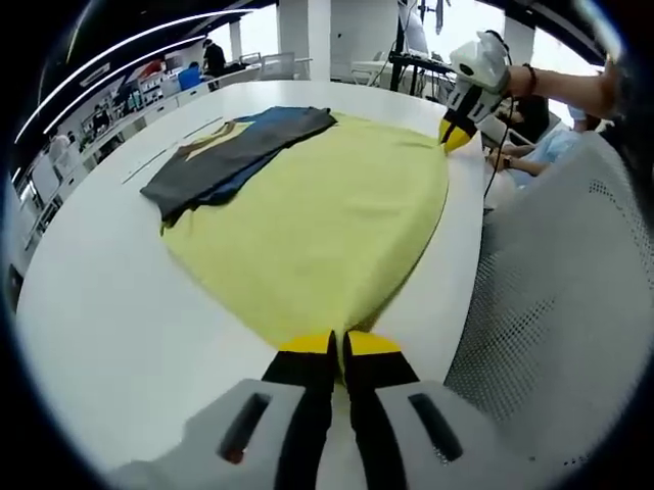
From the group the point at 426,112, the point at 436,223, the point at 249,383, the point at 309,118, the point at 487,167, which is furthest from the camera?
the point at 487,167

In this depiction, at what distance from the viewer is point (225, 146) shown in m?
0.29

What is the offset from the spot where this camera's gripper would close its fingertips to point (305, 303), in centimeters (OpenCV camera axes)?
(-1.8, -0.9, 1.2)

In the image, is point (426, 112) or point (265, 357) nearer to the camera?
point (265, 357)

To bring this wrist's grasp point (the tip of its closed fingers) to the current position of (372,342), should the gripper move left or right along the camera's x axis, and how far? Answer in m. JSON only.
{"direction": "right", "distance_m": 0.021}

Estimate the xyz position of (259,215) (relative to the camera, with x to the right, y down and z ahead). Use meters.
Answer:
(-0.072, -0.023, 0.193)

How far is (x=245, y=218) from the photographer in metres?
0.19

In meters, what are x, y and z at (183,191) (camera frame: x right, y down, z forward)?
(-0.190, -0.060, 0.214)

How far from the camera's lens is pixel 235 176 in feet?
0.77

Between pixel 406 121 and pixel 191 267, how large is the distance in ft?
1.39

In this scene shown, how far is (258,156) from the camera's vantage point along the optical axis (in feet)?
0.84

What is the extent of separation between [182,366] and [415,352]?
0.16 meters

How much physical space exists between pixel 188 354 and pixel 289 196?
6.68 inches

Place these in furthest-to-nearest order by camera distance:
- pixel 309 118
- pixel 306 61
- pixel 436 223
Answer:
pixel 306 61 > pixel 309 118 > pixel 436 223

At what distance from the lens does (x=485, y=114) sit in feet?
0.69

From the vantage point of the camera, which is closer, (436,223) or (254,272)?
(254,272)

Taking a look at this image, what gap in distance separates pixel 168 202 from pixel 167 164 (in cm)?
15.3

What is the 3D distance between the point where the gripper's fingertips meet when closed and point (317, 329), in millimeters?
10

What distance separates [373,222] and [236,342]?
14.2 centimetres

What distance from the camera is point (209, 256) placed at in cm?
16.2

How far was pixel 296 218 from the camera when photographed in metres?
0.19

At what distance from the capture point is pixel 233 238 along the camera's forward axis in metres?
0.17

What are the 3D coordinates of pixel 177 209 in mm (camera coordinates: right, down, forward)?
(-179, -34, 193)

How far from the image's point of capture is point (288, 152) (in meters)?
0.27

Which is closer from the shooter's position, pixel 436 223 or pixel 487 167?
pixel 436 223

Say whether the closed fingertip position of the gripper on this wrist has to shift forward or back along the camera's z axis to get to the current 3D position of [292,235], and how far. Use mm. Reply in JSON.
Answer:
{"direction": "forward", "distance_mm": 51}

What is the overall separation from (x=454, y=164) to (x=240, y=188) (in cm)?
28.5
